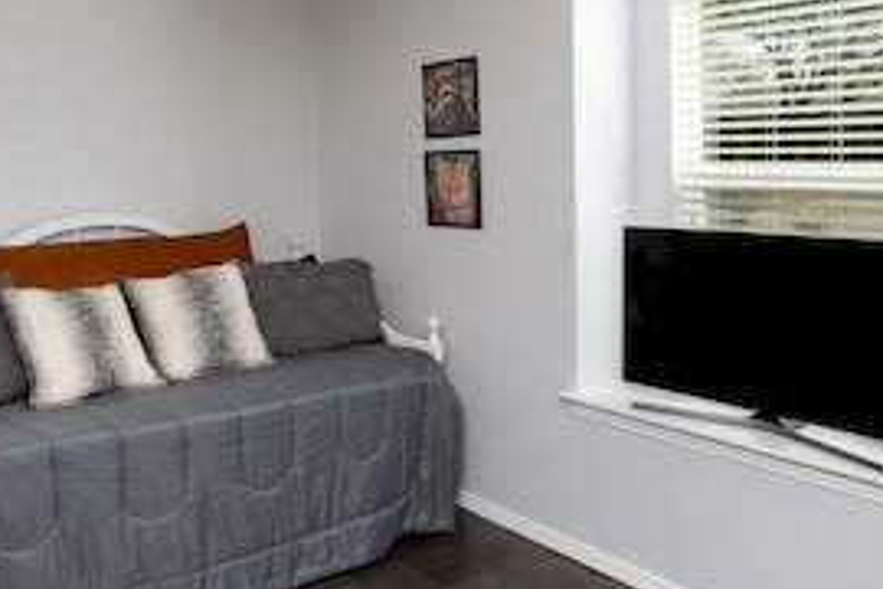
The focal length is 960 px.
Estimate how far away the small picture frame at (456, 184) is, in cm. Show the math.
Edges: (454, 149), (454, 229)
True size: about 32.7 cm
Apparent size = 229 - 149 = 80 px
Depth = focal length * true size / apparent size = 960 * 32.7 / 80 = 392.4 cm
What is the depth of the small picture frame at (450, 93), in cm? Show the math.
Edges: (451, 58), (451, 138)
True size: about 32.8 cm
Apparent size = 138 - 58 = 80 px
Depth = focal length * true size / apparent size = 960 * 32.8 / 80 = 393.6 cm
